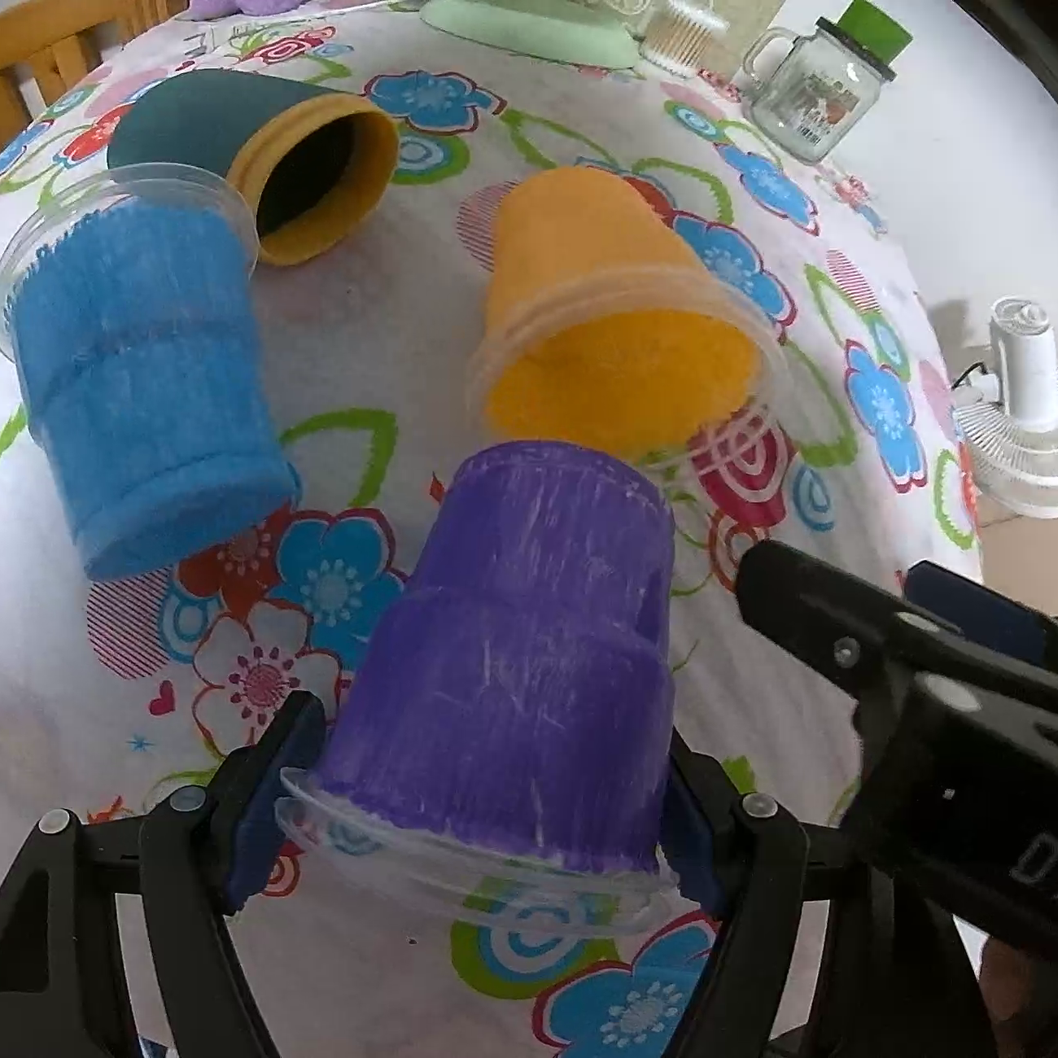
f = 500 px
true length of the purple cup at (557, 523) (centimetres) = 4
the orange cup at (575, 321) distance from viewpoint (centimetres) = 8
